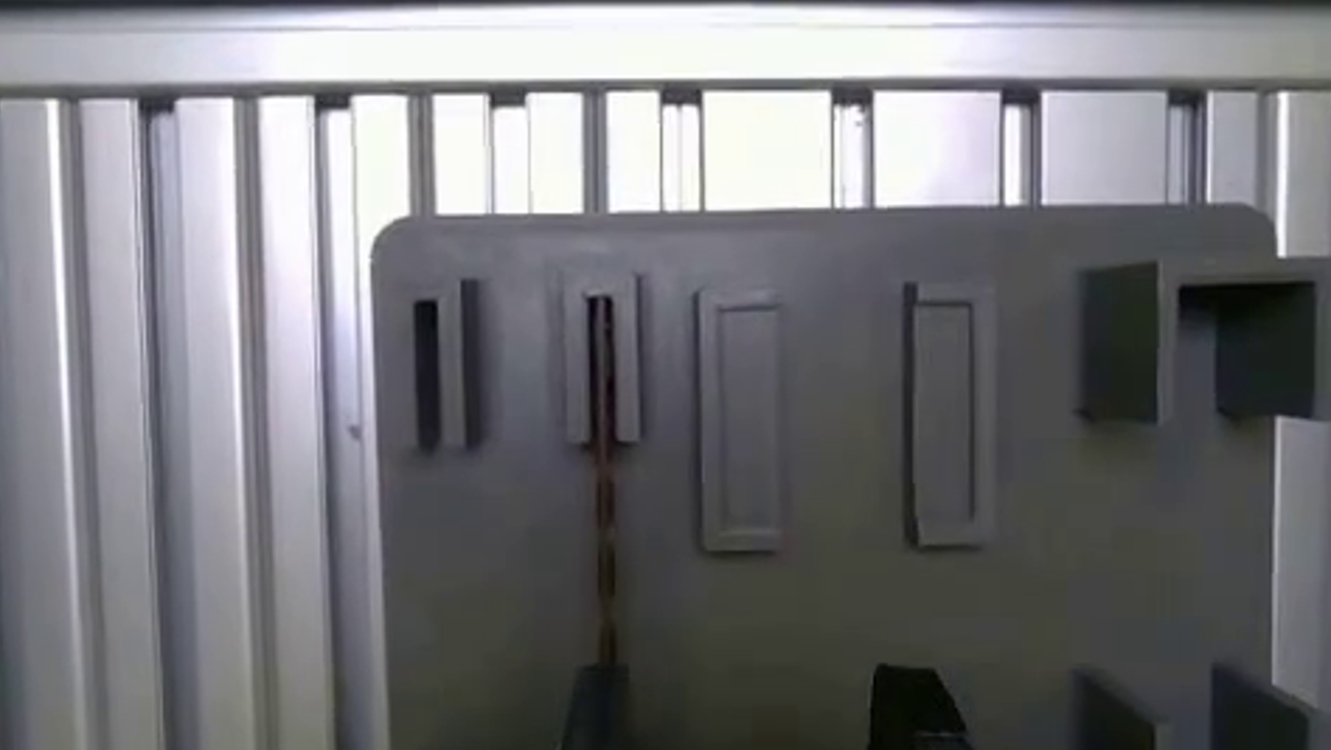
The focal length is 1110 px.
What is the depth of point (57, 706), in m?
0.259
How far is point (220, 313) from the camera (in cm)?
25.5
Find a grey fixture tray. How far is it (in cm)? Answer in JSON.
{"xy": [964, 442], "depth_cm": 24.8}
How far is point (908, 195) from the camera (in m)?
0.257
